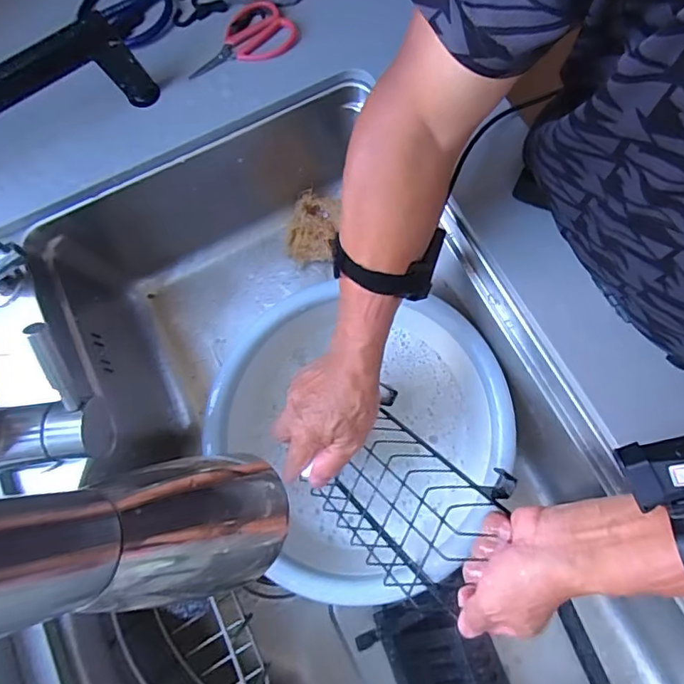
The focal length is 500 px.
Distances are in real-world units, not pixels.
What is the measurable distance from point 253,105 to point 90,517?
1.520 ft

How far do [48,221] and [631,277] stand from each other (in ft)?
1.745

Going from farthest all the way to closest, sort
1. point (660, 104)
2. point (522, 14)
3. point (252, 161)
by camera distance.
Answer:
point (252, 161), point (522, 14), point (660, 104)

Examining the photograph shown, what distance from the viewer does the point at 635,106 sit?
0.213 m

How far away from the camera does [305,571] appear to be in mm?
537

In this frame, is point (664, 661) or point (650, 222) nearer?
point (650, 222)

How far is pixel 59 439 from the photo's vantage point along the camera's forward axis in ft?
1.304

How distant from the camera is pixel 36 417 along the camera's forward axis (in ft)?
1.327

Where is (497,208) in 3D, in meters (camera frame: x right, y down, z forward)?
(0.152, -0.132, 0.463)

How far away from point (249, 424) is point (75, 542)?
1.559 ft

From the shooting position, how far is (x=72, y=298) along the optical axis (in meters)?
0.636

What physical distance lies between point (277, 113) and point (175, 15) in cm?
17.5

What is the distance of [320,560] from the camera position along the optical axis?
591 mm

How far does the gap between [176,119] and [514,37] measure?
0.390m

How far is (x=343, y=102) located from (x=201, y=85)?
155mm

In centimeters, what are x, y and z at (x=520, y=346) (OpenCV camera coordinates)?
(18.0, -0.1, 49.5)

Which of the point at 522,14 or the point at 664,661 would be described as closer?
the point at 522,14

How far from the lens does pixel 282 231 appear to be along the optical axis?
69.7 centimetres

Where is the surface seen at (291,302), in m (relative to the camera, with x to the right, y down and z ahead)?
(-0.054, -0.051, 0.569)

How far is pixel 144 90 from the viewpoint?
50.4 cm

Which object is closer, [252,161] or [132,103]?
[132,103]

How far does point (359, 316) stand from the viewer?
430 mm

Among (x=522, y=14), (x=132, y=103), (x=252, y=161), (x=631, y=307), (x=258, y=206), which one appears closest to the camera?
(x=522, y=14)
